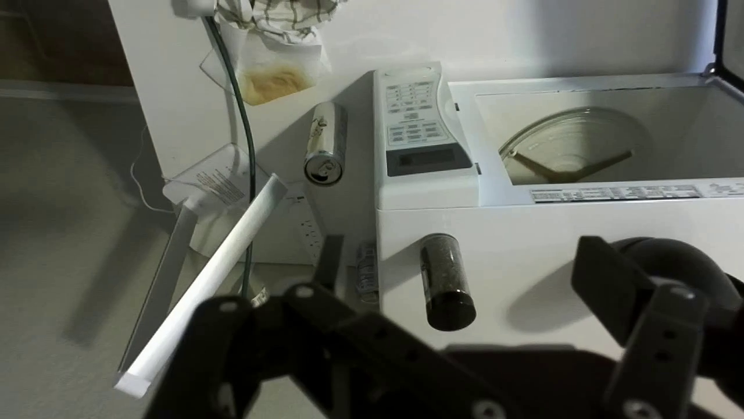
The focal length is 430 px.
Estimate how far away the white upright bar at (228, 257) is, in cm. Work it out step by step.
Actual size ≈ 32.0 cm
Edges: (127, 393), (283, 184)
Size in pixels = √((283 - 127)² + (393 - 184)²) = 261 px
Depth = focal length × actual size / size in pixels = 430 × 32.0 / 261 = 52.7 cm
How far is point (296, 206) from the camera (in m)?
0.775
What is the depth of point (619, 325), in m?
0.131
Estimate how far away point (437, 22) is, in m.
0.601
